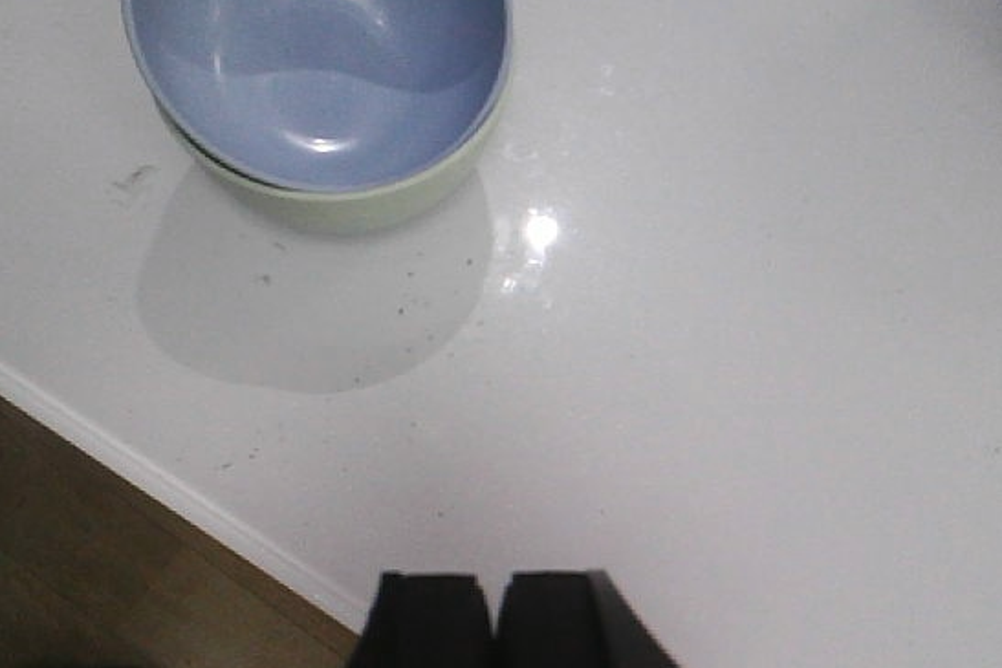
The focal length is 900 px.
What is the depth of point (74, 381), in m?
0.342
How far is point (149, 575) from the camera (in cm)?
104.3
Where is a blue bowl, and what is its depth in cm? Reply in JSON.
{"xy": [314, 85], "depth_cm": 38.0}
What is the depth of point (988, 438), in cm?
34.6
